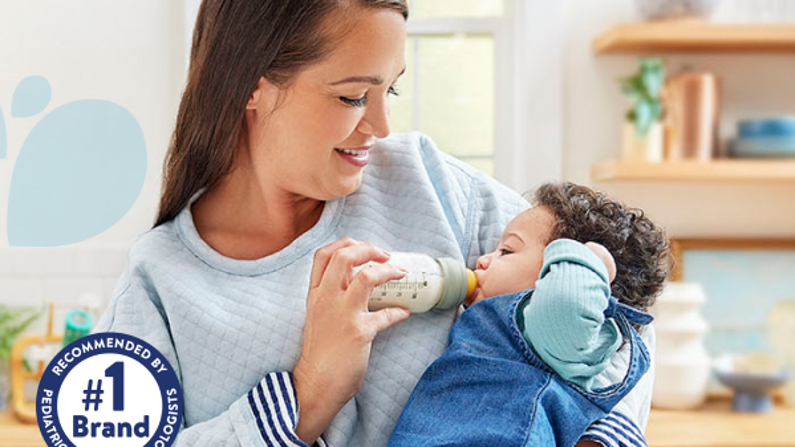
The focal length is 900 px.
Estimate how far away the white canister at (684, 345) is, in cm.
181.9
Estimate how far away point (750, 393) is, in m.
1.812
